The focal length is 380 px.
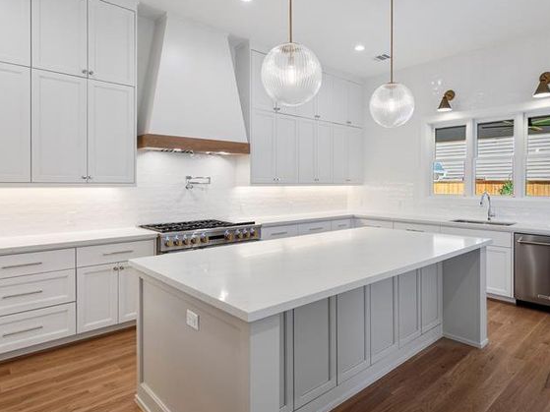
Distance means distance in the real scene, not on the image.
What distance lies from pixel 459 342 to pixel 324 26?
3.35 meters

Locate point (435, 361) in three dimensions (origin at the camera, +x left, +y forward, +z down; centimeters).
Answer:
(-120, 280, 114)

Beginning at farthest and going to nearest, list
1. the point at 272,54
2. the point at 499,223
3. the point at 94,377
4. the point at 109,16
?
the point at 499,223
the point at 109,16
the point at 94,377
the point at 272,54

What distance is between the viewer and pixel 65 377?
2.84 metres

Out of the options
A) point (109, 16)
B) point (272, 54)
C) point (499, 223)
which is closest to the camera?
point (272, 54)

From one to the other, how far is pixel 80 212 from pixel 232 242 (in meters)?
1.45

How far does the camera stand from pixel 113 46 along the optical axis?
355 cm

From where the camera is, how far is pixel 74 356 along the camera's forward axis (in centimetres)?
317

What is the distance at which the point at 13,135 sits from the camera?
3.15 metres

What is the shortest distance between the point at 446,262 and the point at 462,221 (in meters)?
1.64

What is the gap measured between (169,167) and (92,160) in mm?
956

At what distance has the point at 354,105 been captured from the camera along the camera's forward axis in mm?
5892

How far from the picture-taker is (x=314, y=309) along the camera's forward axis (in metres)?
2.16

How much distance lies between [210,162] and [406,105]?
262cm

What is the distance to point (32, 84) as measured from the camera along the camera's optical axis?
10.5 feet

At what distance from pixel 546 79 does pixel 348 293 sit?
3.43 metres

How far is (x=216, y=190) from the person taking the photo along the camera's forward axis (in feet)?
15.7

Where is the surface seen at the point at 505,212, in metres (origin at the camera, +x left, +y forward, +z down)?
(-2.82, 4.39, 0.08)

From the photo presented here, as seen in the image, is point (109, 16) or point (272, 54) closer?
point (272, 54)

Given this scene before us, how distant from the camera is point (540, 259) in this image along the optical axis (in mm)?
3646

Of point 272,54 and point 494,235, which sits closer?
point 272,54

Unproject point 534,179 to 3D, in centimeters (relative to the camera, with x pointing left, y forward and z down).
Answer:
(-306, 417, -31)

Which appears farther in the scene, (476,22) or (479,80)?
(479,80)
